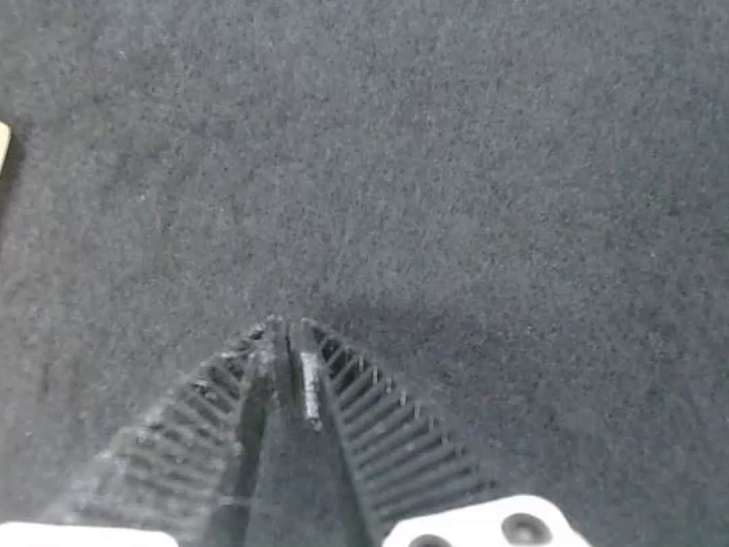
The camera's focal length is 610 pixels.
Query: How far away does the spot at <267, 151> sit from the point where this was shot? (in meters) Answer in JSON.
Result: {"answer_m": 0.13}
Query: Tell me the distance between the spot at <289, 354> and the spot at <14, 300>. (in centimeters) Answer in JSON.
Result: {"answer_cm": 6}
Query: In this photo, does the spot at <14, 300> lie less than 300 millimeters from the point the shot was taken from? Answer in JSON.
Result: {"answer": true}
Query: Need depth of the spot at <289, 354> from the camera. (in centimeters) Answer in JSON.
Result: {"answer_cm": 13}
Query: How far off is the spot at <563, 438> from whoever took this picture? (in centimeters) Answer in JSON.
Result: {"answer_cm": 14}
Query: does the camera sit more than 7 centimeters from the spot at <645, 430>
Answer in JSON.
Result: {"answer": true}
